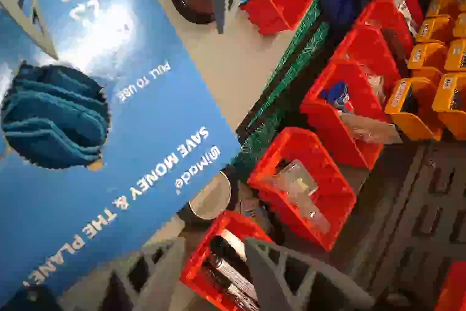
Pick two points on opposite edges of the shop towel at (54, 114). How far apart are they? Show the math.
Actual size ≈ 5.6 cm
Opposite edges: (49, 169), (60, 65)
Size in pixels = √((60 − 49)² + (169 − 65)²) = 105 px
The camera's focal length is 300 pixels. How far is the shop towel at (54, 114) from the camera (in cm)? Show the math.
Distance from the camera = focal length × actual size ÷ size in pixels = 300 × 5.6 ÷ 105 = 16.0 cm
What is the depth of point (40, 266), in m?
0.151
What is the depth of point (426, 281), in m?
0.338
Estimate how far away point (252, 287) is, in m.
0.392
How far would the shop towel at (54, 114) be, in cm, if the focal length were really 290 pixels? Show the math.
Distance from the camera = focal length × actual size ÷ size in pixels = 290 × 5.6 ÷ 105 = 15.5 cm
